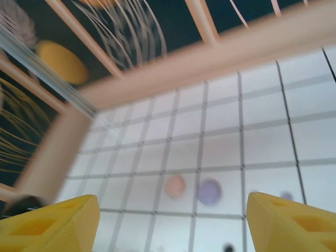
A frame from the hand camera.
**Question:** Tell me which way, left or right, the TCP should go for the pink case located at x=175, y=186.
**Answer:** right

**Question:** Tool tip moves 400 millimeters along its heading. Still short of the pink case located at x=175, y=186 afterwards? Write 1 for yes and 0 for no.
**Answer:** 0

